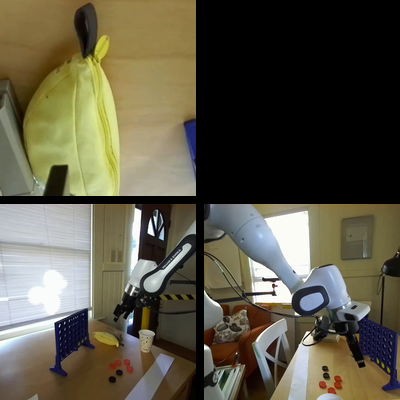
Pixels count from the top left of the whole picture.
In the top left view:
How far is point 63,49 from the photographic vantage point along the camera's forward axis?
12.99 inches

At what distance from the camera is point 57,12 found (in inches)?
12.32

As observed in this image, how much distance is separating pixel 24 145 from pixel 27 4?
128 mm

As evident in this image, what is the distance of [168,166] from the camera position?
42.3 centimetres

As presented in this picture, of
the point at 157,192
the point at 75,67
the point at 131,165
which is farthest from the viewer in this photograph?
the point at 157,192

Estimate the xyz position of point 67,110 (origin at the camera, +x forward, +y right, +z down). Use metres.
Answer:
(0.319, -0.027, 0.011)

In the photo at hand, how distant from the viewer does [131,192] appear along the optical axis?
44.4 centimetres

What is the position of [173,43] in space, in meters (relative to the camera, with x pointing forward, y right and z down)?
(0.336, 0.068, -0.049)

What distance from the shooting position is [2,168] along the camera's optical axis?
335 millimetres

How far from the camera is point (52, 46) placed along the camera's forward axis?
1.077 ft

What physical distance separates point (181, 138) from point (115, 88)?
0.332 feet

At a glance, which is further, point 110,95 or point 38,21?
point 110,95

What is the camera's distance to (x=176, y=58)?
0.344 m

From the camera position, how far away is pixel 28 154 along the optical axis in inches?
13.73

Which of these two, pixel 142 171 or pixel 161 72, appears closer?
pixel 161 72

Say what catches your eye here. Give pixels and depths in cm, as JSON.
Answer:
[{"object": "grey stapler", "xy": [3, 139], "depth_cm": 32.4}, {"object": "yellow banana-shaped pouch", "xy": [73, 130], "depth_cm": 32.5}]

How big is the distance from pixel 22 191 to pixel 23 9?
0.166 meters

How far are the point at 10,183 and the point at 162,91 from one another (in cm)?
17.0
